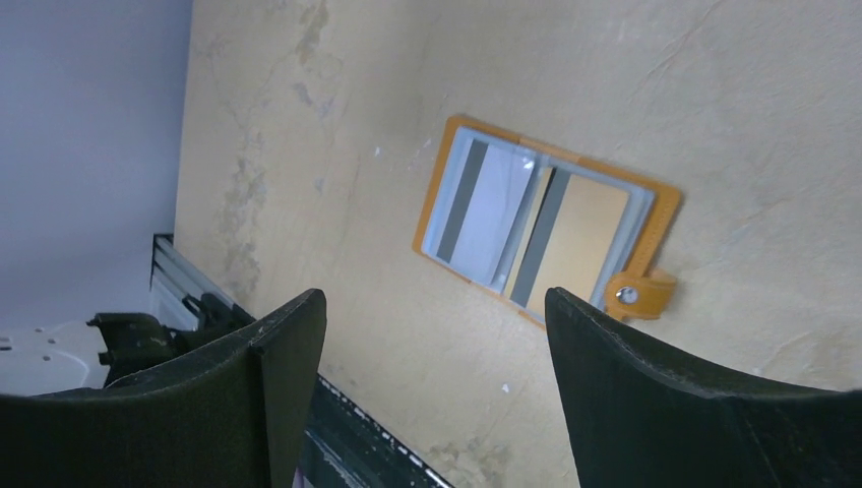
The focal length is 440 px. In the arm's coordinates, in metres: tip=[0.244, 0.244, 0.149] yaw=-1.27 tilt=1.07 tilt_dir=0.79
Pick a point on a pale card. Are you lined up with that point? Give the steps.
Pale card: pixel (494, 204)
Where the gripper would land if it went straight down: (583, 276)
Offset right in the picture ≈ -0.059 m
Offset up in the picture ≈ 0.043 m
Picture right, in the arm's axes = (cos(yaw), sin(yaw)) = (cos(-1.27), sin(-1.27)) = (0.296, -0.955)
Picture up, in the arm's axes = (-sin(yaw), cos(yaw)) = (0.955, 0.296)
Move = offset right × picture right + offset up × picture up = -0.059 × (0.296, -0.955) + 0.043 × (0.955, 0.296) = (0.024, 0.069) m
Target = tip + move = (0.244, 0.244) + (0.024, 0.069) = (0.268, 0.313) m
Distance to move = √(0.024² + 0.069²) = 0.073 m
Lined up (within 0.02 m)? 0.073 ≥ 0.02, so no
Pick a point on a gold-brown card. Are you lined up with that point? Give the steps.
Gold-brown card: pixel (589, 238)
Where the gripper would land if it went straight down: (583, 276)
Offset right in the picture ≈ 0.003 m
Offset up in the picture ≈ 0.021 m
Picture right, in the arm's axes = (cos(yaw), sin(yaw)) = (cos(-1.27), sin(-1.27)) = (0.296, -0.955)
Picture up, in the arm's axes = (-sin(yaw), cos(yaw)) = (0.955, 0.296)
Move = offset right × picture right + offset up × picture up = 0.003 × (0.296, -0.955) + 0.021 × (0.955, 0.296) = (0.021, 0.003) m
Target = tip + move = (0.244, 0.244) + (0.021, 0.003) = (0.265, 0.247) m
Distance to move = √(0.021² + 0.003²) = 0.021 m
Lined up (within 0.02 m)? 0.021 ≥ 0.02, so no
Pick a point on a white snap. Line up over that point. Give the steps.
White snap: pixel (629, 295)
Where the gripper would land if it went straight down: (583, 276)
Offset right in the picture ≈ 0.029 m
Offset up in the picture ≈ -0.008 m
Picture right, in the arm's axes = (cos(yaw), sin(yaw)) = (cos(-1.27), sin(-1.27)) = (0.296, -0.955)
Picture up, in the arm's axes = (-sin(yaw), cos(yaw)) = (0.955, 0.296)
Move = offset right × picture right + offset up × picture up = 0.029 × (0.296, -0.955) + (-0.008) × (0.955, 0.296) = (0.001, -0.030) m
Target = tip + move = (0.244, 0.244) + (0.001, -0.030) = (0.245, 0.214) m
Distance to move = √(0.001² + (-0.030)²) = 0.030 m
Lined up already (within 0.02 m)? 0.030 ≥ 0.02, so no
